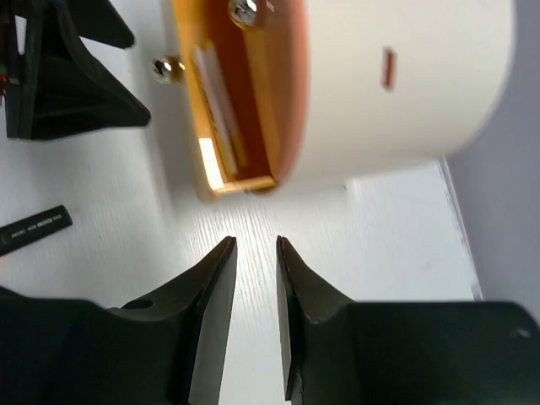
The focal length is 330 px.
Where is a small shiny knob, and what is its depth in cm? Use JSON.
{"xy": [167, 67], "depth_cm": 26.0}
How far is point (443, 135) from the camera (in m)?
0.256
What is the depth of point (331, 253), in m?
0.442
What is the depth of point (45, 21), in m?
0.145
